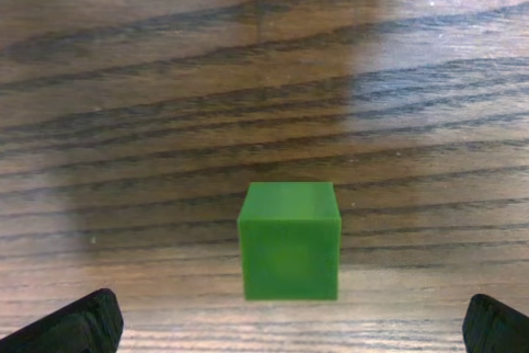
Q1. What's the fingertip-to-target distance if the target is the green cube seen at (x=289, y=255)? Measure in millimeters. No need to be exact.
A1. about 19 mm

